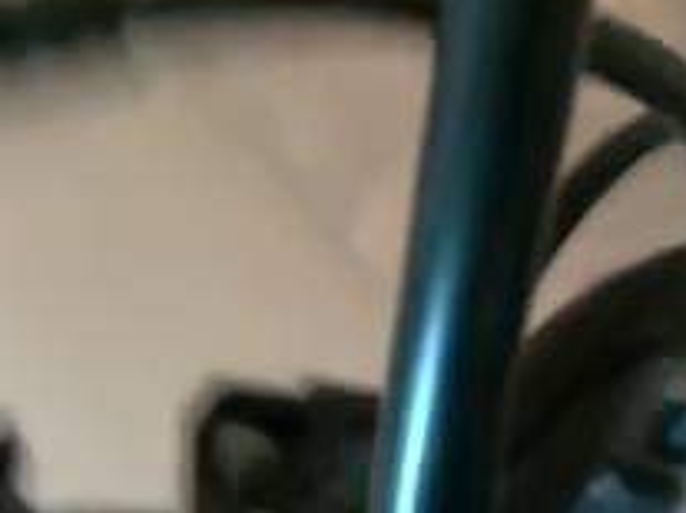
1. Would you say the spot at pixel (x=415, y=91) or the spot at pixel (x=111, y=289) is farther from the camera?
the spot at pixel (x=111, y=289)
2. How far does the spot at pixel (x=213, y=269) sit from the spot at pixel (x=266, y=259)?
4.8 cm
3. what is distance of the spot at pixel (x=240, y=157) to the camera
99.4 cm
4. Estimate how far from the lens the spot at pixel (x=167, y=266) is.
96.0 cm
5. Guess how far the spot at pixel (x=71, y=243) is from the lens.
94.9 cm
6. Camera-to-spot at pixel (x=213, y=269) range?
96.7 cm
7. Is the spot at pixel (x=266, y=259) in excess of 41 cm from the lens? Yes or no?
yes
